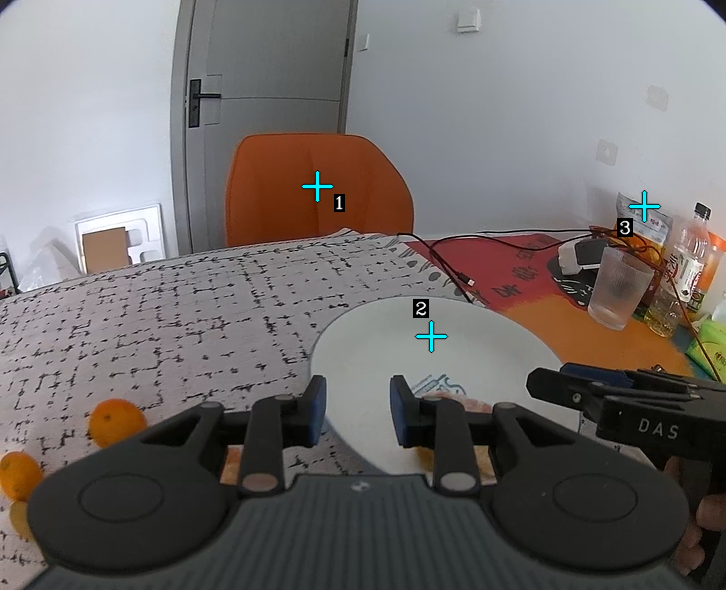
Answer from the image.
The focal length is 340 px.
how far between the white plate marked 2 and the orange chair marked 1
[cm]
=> 58.2 cm.
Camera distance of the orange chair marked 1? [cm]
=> 76.8 cm.
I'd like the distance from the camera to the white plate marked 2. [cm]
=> 30.4 cm.
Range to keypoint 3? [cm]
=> 48.1 cm.
